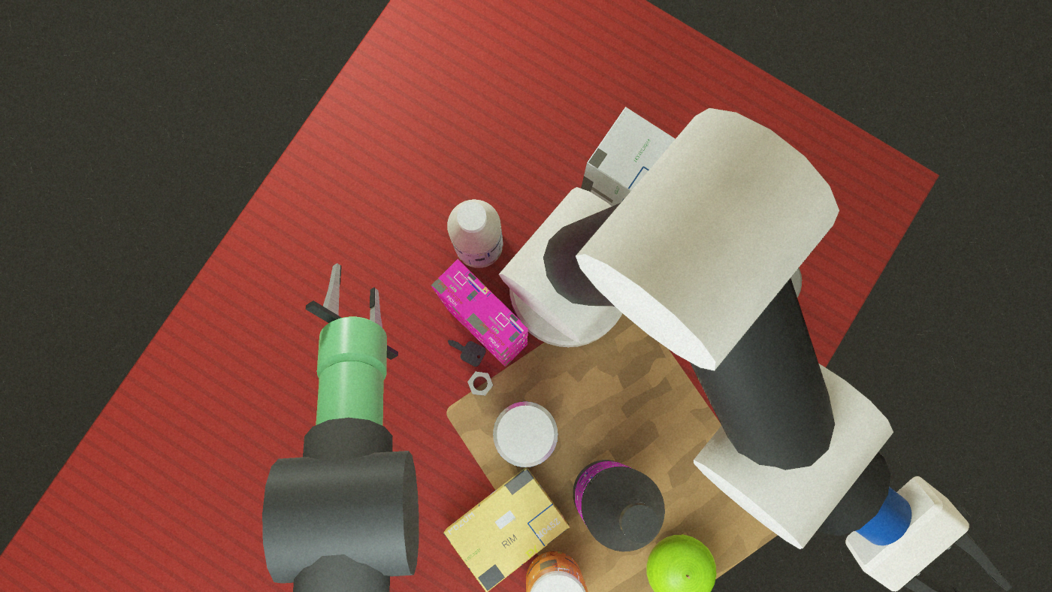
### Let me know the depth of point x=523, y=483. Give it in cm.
96

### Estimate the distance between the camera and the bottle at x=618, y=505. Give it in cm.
76

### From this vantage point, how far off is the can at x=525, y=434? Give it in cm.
89

